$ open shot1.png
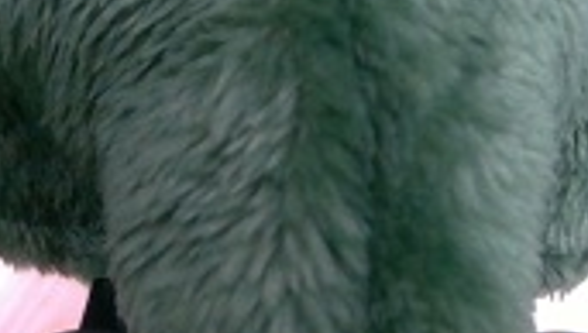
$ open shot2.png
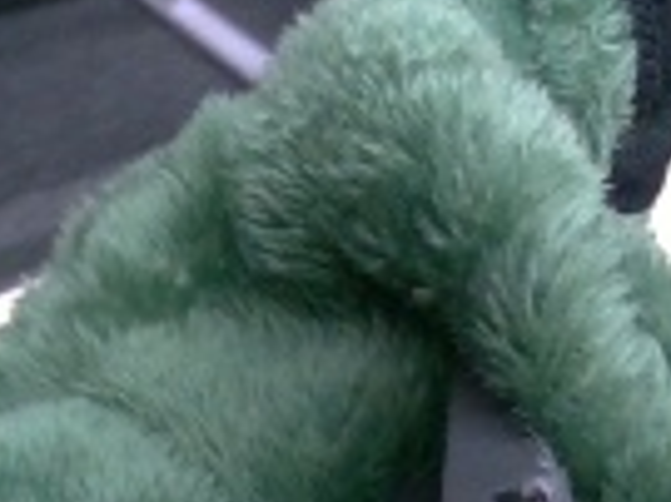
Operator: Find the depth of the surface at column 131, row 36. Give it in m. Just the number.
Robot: 2.042
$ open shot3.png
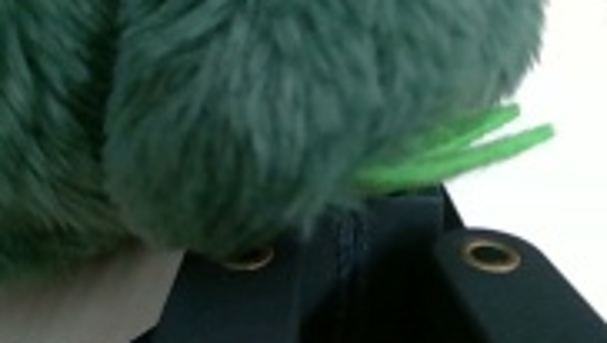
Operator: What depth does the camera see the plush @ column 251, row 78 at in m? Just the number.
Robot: 0.068
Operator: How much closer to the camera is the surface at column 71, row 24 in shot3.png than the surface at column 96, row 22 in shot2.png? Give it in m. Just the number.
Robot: 1.995
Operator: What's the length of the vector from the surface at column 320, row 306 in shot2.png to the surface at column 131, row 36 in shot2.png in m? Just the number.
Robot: 2.001
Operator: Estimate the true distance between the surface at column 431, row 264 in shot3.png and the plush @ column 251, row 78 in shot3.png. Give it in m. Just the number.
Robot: 0.026
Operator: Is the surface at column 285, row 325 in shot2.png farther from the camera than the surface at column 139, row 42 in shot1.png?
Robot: Yes
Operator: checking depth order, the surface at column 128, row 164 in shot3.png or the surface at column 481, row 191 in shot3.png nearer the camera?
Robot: surface at column 128, row 164 in shot3.png
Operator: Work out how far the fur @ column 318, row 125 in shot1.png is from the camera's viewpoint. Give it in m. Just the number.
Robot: 0.068
